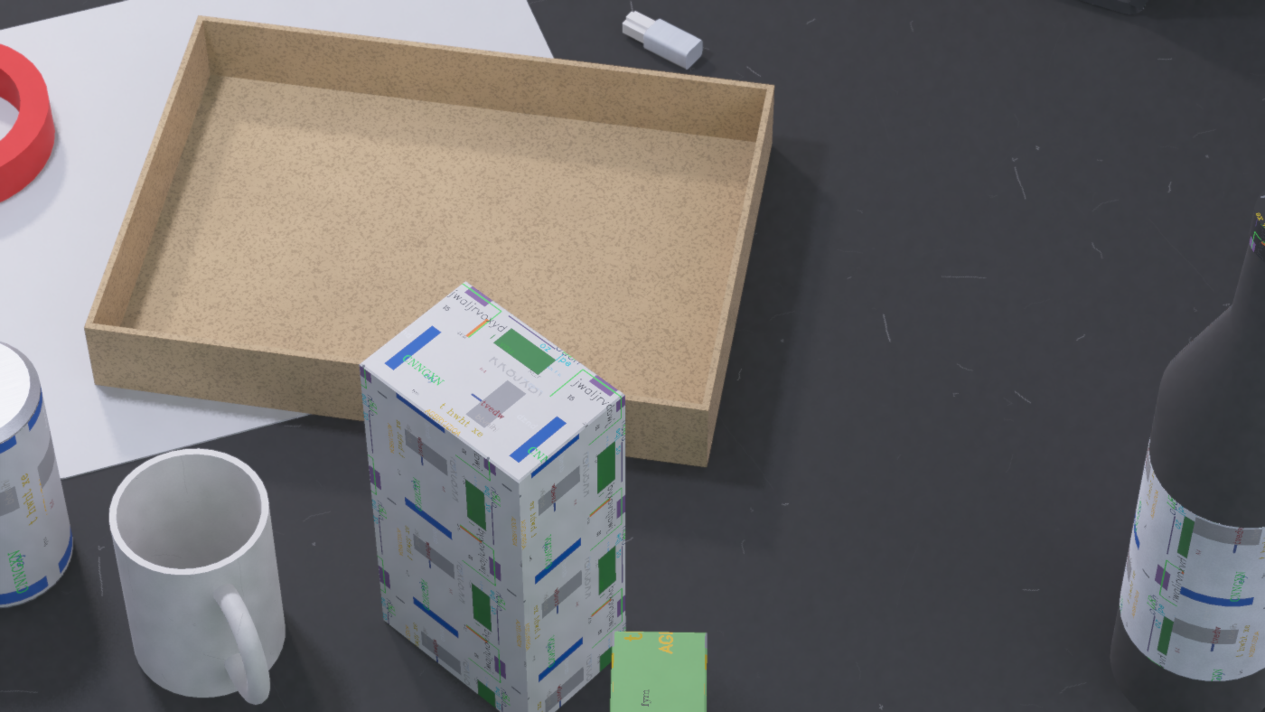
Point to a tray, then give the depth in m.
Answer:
[421, 197], 1.705 m

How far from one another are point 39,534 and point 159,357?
126 millimetres

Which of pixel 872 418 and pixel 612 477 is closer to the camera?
pixel 612 477

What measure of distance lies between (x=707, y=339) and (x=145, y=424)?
27.5cm

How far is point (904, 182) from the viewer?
1.718 metres

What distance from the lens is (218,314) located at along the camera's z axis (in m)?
1.654

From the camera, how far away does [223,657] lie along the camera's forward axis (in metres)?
1.492

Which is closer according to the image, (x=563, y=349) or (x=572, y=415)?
(x=572, y=415)

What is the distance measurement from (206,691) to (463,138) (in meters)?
0.359

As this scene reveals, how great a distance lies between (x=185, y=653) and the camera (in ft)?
4.880

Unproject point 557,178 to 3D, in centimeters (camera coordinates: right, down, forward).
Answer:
(-3.8, -9.0, 171.4)

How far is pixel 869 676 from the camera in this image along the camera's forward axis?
1520mm

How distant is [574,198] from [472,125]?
0.243 feet

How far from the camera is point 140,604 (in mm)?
1472

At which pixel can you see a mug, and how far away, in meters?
(210, 605), 1.462 meters

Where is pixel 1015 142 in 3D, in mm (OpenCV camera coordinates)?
(197, -110, 1736)

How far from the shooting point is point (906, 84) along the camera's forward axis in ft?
5.785

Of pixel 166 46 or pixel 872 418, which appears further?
pixel 166 46

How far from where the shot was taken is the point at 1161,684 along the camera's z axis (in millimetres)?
1484
